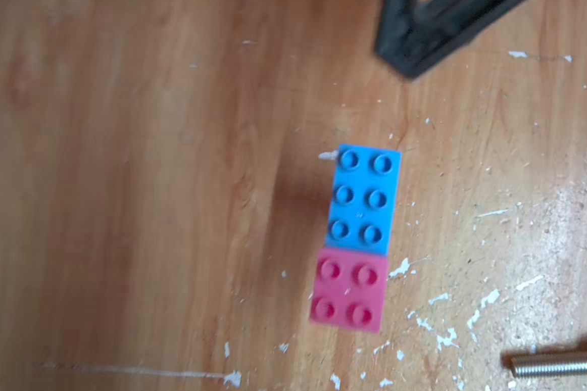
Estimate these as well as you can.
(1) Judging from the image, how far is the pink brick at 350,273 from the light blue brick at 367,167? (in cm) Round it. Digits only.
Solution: 5
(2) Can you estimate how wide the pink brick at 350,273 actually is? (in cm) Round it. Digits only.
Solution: 3
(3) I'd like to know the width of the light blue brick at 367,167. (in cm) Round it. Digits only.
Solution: 3
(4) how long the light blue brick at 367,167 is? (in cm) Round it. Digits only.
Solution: 5
